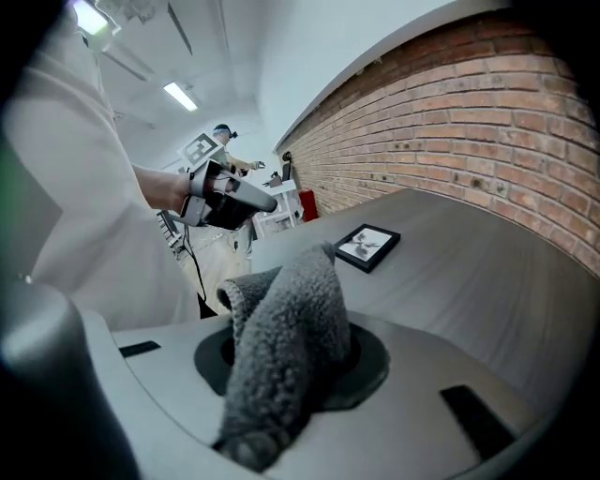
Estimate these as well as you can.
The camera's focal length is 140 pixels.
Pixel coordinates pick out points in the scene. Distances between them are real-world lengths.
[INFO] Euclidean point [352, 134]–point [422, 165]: 56 cm
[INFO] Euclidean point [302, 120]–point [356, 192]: 120 cm
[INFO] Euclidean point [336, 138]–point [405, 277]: 123 cm
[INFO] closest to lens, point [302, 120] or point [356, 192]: point [356, 192]
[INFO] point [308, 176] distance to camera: 200 cm
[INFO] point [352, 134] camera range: 84 cm
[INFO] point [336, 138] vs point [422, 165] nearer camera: point [422, 165]
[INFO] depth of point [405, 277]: 23 cm
